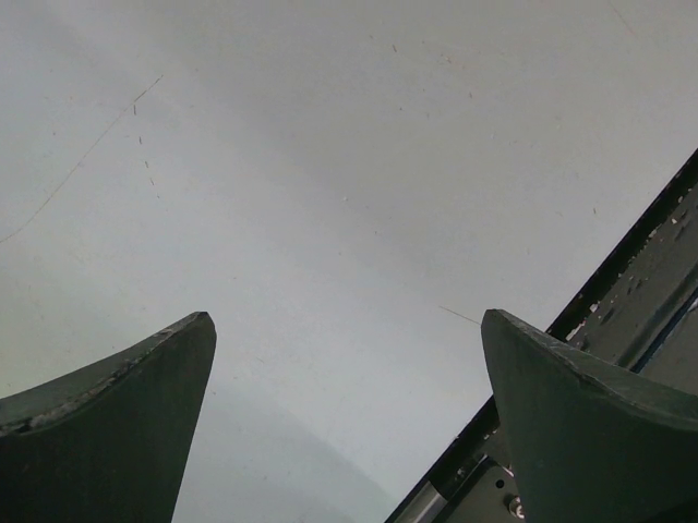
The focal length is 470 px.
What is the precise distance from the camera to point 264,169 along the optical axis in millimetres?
308

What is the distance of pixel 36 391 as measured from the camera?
86 millimetres

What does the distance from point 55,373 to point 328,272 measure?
0.18m

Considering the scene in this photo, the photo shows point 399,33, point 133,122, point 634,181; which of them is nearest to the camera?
point 133,122

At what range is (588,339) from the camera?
34.5 cm

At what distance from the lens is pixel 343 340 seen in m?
0.32

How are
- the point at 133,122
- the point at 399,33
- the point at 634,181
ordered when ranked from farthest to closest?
1. the point at 634,181
2. the point at 399,33
3. the point at 133,122

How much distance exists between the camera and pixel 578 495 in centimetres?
8.7

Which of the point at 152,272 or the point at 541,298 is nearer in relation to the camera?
the point at 152,272

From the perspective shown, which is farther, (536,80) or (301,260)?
(536,80)

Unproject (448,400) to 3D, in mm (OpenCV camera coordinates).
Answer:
(70, 98, 328)

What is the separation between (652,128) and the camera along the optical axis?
358 millimetres

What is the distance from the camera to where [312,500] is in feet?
1.02

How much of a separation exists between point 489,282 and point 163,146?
238 millimetres

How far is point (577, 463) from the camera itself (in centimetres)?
8.7

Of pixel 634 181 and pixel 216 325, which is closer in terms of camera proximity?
pixel 216 325

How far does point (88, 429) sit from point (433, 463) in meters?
0.29

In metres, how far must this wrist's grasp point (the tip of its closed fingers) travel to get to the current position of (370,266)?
0.17

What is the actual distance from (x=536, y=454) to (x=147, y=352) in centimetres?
9.2

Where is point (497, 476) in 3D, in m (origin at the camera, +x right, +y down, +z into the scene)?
(0.105, 0.152, 0.327)

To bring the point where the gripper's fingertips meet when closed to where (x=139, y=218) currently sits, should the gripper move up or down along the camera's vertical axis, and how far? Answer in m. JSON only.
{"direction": "up", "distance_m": 0.046}

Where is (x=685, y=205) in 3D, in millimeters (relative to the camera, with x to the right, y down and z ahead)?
(262, -44, 361)

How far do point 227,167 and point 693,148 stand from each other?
1.167 ft

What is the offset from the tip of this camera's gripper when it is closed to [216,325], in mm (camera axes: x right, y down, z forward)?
(-84, 22, 153)

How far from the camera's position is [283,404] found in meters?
0.31

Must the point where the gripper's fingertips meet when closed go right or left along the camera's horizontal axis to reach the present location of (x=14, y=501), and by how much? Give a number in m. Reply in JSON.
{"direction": "left", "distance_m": 0.044}
